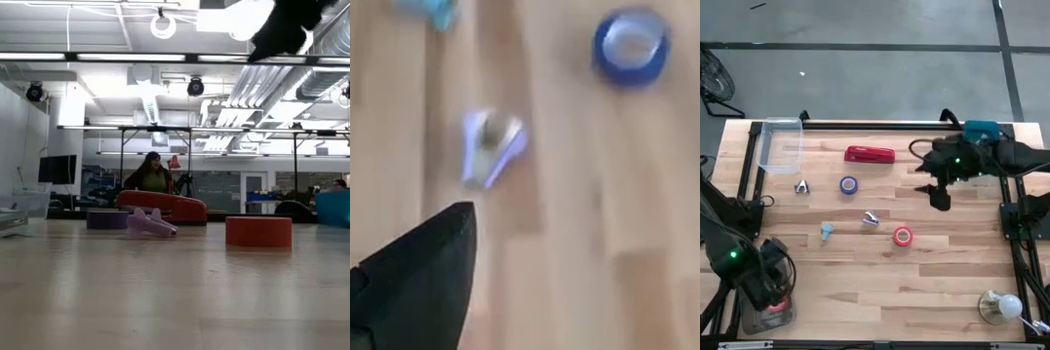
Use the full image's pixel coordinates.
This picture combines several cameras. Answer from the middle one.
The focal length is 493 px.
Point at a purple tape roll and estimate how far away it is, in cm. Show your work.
Pixel: (633, 43)
Endpoints: (594, 48), (670, 48)
Size in pixels = 670 - 594 = 76 px
Physical size: about 6.1 cm
Distance = focal length * physical size / size in pixels = 493 * 6.1 / 76 = 39.6 cm
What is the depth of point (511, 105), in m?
0.397
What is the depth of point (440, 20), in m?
0.422
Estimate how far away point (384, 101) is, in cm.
39.7
